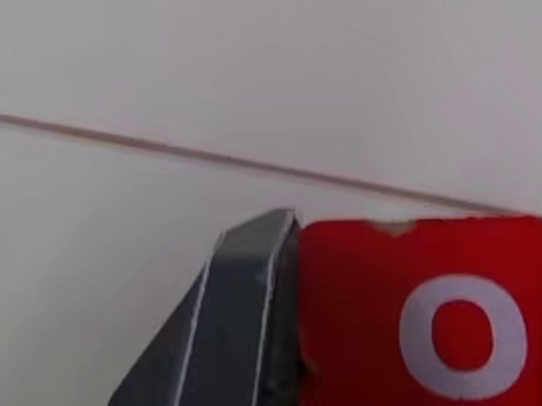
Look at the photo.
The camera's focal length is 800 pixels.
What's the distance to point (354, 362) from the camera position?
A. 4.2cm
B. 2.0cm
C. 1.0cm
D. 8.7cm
D

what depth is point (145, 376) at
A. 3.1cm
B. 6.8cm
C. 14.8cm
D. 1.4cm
B

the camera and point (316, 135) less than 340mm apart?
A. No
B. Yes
B

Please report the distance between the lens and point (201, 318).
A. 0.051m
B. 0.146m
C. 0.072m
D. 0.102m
C

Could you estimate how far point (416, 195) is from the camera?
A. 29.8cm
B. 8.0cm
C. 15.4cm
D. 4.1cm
C

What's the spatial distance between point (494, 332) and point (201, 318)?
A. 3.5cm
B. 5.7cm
A

